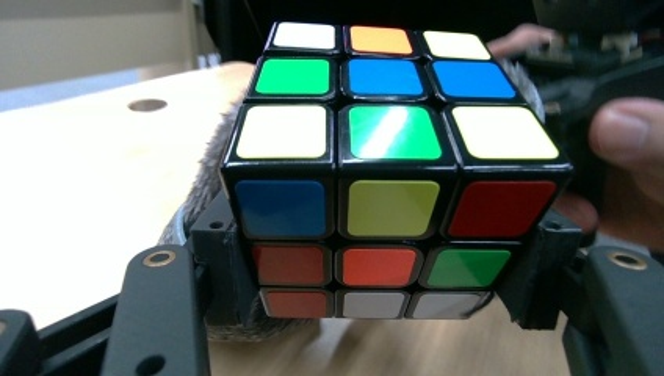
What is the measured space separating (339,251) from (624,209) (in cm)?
14.3

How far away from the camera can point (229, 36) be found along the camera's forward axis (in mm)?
1435

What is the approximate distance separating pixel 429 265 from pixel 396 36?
0.064 meters

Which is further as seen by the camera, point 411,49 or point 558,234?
point 411,49

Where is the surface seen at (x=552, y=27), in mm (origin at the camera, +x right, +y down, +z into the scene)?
(99, -72, 152)

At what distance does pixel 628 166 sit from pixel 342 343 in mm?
159

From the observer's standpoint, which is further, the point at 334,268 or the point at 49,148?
the point at 49,148

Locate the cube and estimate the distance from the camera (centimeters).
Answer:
(387, 166), 6.4 centimeters

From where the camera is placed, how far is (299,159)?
0.213 feet

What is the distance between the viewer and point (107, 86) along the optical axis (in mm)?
1492

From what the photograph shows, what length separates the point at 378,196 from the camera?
0.068m

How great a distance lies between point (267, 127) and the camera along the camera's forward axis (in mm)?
71

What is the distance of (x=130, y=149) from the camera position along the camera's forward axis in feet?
1.156

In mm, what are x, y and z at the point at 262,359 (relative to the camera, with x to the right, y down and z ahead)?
(-38, 93, 184)

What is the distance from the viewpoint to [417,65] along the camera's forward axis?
0.087 meters

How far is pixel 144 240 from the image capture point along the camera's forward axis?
248mm

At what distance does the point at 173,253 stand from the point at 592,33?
0.174 m

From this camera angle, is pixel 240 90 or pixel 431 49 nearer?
pixel 431 49
